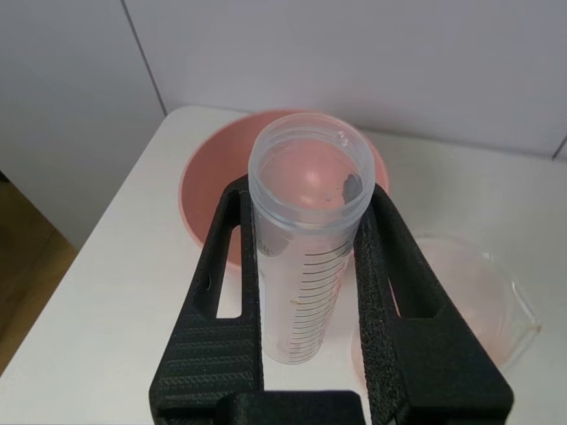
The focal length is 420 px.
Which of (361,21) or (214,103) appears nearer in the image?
(361,21)

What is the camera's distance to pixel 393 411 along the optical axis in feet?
0.236

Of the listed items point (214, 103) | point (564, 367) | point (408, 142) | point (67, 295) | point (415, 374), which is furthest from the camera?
point (214, 103)

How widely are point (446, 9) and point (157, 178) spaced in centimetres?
29.4

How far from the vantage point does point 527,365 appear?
0.965ft

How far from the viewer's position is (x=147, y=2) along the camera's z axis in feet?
1.195

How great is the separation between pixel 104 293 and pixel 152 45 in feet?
0.794

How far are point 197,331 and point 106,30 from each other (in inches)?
16.40

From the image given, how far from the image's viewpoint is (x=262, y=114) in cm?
34.0

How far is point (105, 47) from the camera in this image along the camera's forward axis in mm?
422

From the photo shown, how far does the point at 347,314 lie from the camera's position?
0.327 metres

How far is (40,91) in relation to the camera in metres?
0.511

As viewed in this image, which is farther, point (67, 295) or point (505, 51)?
point (67, 295)

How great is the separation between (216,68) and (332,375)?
0.985 feet

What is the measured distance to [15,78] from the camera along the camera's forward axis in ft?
1.652

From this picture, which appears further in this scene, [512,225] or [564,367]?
[512,225]

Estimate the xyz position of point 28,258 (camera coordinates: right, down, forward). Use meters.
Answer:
(-0.808, 0.147, 1.285)

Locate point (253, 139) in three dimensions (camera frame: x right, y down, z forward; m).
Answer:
(-0.026, -0.062, 0.353)

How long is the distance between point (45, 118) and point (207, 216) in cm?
38.8

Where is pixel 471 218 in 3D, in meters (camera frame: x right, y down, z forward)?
(0.160, 0.005, 0.362)

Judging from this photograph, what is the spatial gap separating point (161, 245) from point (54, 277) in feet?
3.457

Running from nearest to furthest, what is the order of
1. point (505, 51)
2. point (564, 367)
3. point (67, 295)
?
point (564, 367)
point (505, 51)
point (67, 295)

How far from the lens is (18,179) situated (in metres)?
0.763
